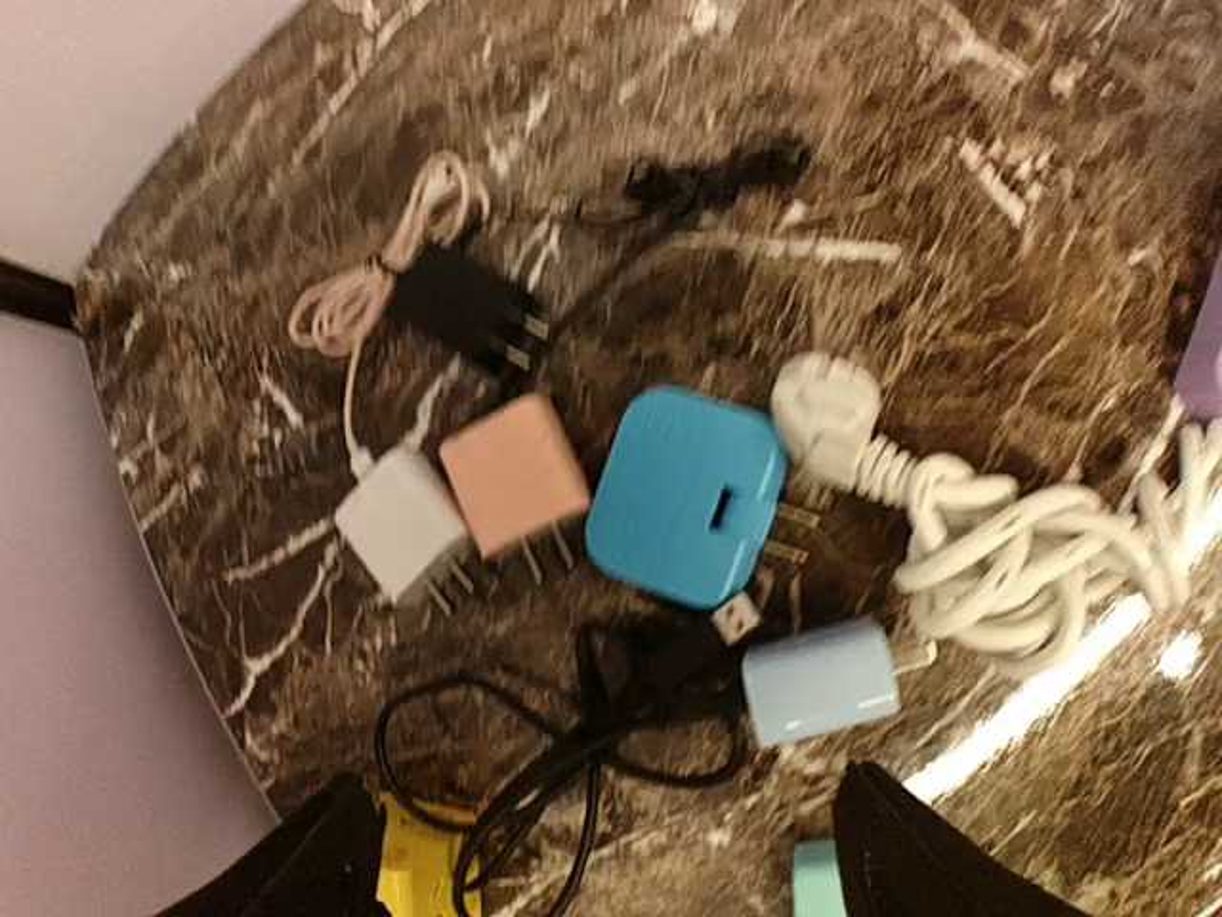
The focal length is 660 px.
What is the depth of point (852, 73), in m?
0.22
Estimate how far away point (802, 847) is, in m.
0.19
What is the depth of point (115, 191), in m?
0.37
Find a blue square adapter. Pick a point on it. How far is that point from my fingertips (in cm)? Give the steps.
Where the fingertips would meet: pixel (611, 808), depth ≈ 9.2 cm
Blue square adapter: pixel (690, 488), depth ≈ 20.9 cm
Forward = object depth − fingertip depth = 20.9 − 9.2 = 11.7 cm
Right of the fingertips ≈ 2.8 cm
Down from the fingertips ≈ -4.5 cm
Straight-line distance = √(forward² + right² + down²) = √(11.7² + 2.8² + (-4.5)²) = 12.8 cm
